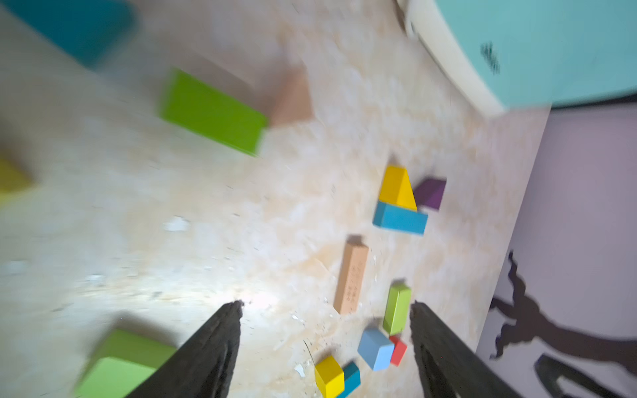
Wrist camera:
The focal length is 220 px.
fingertip-to-green block located at (x=197, y=106) lateral offset (m)	0.076 left
the yellow block located at (x=396, y=194) forward separation from the jaw tips along the gripper's pointing direction (m)	0.163
EE-frame vertical error the green block located at (x=197, y=106) (m)	0.070 up
depth of the green block located at (x=197, y=106) (m)	0.136
the yellow block located at (x=396, y=194) side relative to gripper (left/right)	right
